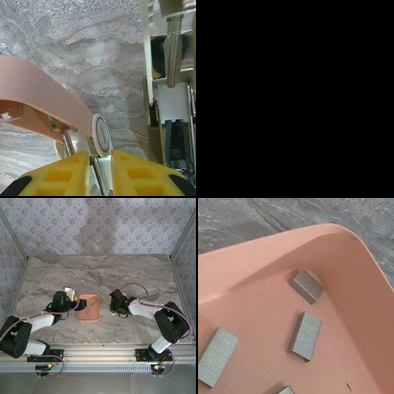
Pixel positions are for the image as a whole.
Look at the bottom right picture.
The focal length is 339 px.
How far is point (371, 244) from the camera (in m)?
0.259
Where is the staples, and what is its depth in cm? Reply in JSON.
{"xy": [306, 335], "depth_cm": 19.0}
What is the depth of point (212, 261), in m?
0.153
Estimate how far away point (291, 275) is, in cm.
21.1
